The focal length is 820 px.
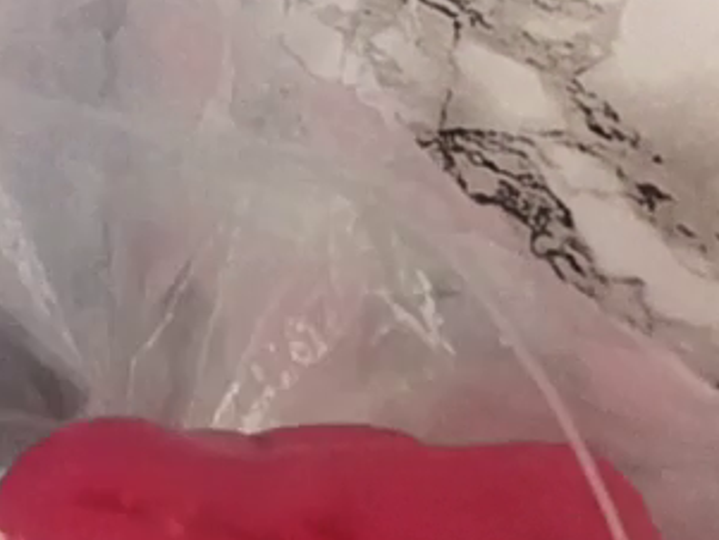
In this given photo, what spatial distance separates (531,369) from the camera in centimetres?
11.5

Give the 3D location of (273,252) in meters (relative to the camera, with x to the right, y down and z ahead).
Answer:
(-0.015, -0.003, 0.139)

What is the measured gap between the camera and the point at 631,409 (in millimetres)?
107

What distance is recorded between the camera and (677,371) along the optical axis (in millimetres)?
105

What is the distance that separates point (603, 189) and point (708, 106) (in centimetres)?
2.0

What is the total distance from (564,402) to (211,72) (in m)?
0.10

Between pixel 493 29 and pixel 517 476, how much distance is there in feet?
0.27

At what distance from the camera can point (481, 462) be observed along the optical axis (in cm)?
8.1

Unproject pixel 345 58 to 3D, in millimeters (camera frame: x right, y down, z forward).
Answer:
(-3, -39, 151)

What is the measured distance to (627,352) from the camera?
0.11m

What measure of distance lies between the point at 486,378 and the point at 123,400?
0.06m

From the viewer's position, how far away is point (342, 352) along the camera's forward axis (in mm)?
128

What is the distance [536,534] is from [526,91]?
7.5 cm

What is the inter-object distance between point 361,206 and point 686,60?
0.187ft

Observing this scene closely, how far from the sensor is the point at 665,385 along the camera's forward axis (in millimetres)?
105

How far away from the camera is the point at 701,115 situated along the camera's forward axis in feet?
0.36

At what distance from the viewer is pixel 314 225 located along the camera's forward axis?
0.14 meters

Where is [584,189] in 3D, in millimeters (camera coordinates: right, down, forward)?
(33, -12, 119)
